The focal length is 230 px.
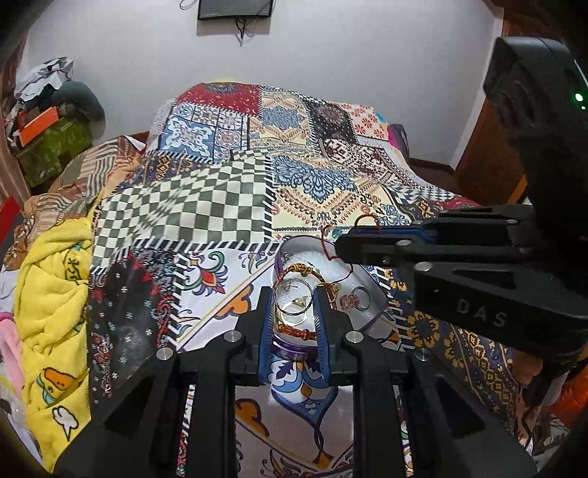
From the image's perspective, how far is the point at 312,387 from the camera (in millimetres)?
136

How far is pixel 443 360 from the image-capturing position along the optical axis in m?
0.158

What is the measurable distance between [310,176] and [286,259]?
0.125m

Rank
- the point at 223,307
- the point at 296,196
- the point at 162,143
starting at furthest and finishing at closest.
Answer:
the point at 162,143 → the point at 296,196 → the point at 223,307

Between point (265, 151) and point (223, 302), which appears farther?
point (265, 151)

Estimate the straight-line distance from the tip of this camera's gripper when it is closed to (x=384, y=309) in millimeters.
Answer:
80

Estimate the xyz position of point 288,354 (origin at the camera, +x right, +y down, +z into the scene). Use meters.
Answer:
(-0.005, 0.087, 0.151)

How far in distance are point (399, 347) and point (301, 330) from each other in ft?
0.334

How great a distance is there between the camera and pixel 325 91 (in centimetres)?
122.9

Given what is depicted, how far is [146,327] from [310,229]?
0.188 m

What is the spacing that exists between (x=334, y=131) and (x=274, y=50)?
2.956 ft

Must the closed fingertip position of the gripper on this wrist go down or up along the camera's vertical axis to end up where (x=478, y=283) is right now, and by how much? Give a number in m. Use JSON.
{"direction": "up", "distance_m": 0.019}

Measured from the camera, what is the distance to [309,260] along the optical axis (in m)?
0.198

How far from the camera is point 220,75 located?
1.033 meters

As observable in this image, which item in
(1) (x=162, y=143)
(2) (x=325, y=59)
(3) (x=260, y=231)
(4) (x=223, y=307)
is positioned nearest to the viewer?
(4) (x=223, y=307)

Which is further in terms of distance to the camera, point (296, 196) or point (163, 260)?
point (296, 196)

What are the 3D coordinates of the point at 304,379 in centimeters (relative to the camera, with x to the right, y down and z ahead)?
(0.7, 10.4, 14.1)

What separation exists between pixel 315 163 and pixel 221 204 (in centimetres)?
20.3

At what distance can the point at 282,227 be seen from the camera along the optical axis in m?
0.232

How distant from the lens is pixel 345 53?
3.373ft

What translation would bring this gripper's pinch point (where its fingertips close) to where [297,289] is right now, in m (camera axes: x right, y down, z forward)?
(0.002, 0.006, 0.045)

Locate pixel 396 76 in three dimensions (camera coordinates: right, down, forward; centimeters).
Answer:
(70.7, -111.5, 116.1)

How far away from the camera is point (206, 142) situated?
453 mm

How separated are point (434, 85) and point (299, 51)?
1.069 metres

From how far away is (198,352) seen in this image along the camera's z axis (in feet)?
0.234

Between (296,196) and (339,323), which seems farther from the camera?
(296,196)

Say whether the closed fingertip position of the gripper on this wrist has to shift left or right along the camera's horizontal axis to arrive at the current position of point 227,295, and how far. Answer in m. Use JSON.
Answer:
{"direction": "left", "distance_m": 0.056}
